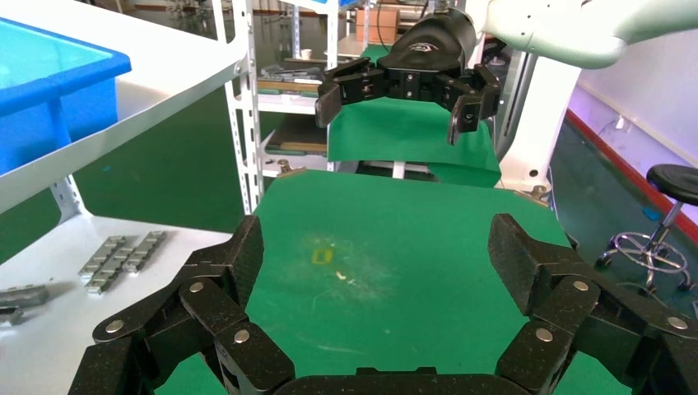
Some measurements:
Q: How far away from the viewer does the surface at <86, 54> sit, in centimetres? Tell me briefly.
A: Seen from the camera, the surface at <86, 54> lies at a depth of 32.2 centimetres.
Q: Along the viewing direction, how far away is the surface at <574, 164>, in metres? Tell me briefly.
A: The camera is separated from the surface at <574, 164> by 2.668 metres.
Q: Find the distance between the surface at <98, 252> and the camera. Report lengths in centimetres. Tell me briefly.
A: The surface at <98, 252> is at a depth of 64.9 centimetres.
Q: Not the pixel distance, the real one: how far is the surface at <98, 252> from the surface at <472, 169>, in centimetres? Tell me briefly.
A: distance from the surface at <98, 252> to the surface at <472, 169> is roughly 109.4 centimetres
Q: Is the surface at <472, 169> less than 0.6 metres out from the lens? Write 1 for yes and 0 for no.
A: 0
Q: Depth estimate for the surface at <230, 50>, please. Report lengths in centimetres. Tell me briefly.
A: The distance from the camera to the surface at <230, 50> is 57.3 centimetres.
